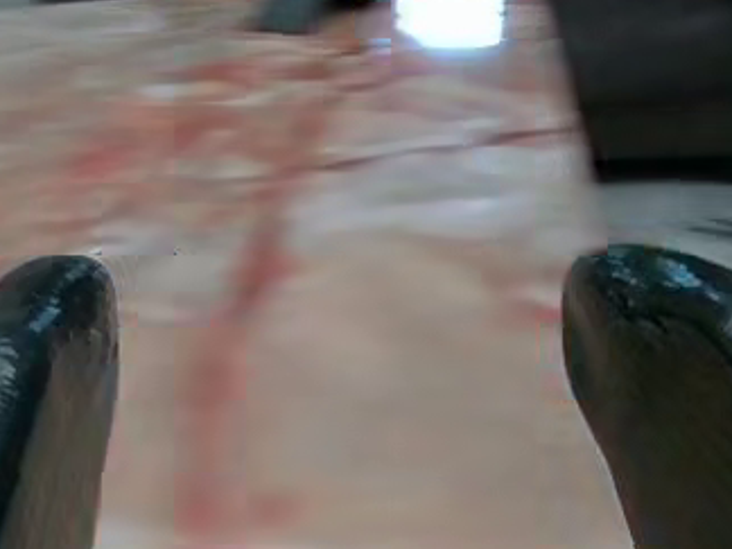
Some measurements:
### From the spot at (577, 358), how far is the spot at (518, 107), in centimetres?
44.0

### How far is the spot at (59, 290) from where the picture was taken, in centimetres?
8.1

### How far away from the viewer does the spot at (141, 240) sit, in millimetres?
410

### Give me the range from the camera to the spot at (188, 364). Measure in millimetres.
311

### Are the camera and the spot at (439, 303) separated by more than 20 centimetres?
yes

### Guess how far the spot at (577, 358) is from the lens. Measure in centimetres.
10.1

